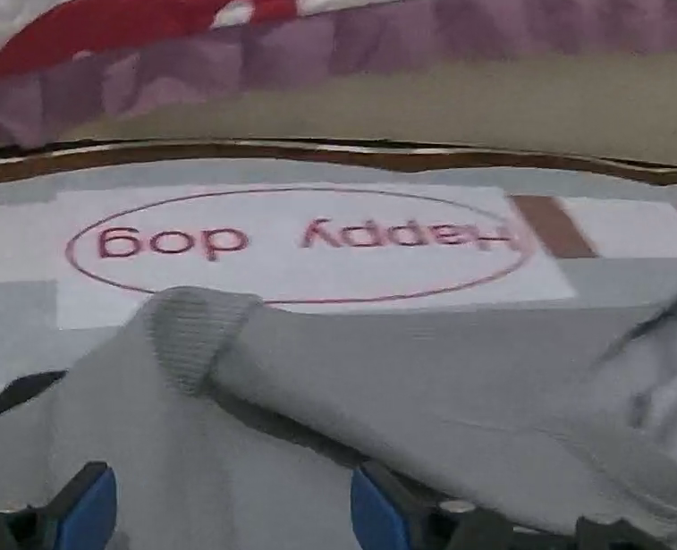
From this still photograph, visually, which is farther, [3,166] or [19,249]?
[3,166]

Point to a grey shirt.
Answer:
[400, 395]

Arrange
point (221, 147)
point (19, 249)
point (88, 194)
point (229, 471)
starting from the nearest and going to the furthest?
1. point (229, 471)
2. point (19, 249)
3. point (88, 194)
4. point (221, 147)

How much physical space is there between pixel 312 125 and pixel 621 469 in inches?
11.59

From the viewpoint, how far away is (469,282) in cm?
38.2

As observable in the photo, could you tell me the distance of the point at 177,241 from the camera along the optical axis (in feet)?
1.172

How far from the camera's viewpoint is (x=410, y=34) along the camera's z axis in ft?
1.337

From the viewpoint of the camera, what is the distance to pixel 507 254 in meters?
0.413

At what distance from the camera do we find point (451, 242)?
1.341 ft

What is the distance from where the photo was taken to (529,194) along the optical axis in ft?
1.567

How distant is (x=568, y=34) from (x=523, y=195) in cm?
12.1

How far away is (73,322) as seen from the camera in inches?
11.79

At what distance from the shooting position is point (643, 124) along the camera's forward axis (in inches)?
20.67

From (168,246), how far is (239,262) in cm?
3.9

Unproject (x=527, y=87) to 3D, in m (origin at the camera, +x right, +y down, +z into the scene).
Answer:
(0.140, -0.136, 0.464)

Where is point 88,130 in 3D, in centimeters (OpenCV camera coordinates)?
(-15.4, -9.4, 39.6)

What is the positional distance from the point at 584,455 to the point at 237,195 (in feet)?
0.811
